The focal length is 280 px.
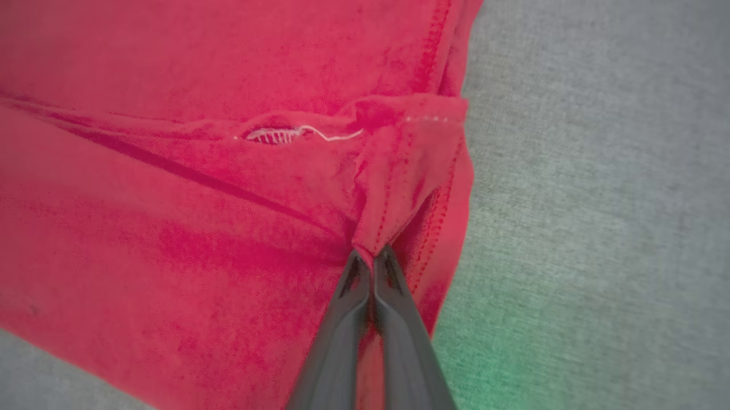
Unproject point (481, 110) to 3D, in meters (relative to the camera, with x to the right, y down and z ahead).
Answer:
(0.047, -0.038, 0.113)

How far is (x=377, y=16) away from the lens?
117 millimetres

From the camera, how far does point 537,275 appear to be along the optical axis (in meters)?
0.102

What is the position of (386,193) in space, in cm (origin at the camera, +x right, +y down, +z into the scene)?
(0.7, -0.3, 9.2)

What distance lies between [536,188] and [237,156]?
4.53 inches

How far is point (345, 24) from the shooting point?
117mm

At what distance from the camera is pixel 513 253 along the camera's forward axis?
0.341 feet

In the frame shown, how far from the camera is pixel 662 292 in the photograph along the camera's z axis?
0.099m

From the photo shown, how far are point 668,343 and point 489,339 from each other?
6.6 cm

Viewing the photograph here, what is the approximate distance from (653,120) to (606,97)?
0.068ft

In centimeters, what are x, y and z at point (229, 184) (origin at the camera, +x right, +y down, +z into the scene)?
(-5.2, -0.8, 10.9)

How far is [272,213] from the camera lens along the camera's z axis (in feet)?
0.341

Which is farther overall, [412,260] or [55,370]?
[55,370]

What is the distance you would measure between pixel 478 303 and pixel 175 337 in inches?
4.47

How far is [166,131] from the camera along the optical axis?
11.5 cm

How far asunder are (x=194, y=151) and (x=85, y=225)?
5.8 centimetres

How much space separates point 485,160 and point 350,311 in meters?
0.077

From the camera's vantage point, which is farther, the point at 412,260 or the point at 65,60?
the point at 65,60

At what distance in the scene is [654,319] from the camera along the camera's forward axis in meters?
0.098

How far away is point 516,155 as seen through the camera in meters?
0.109
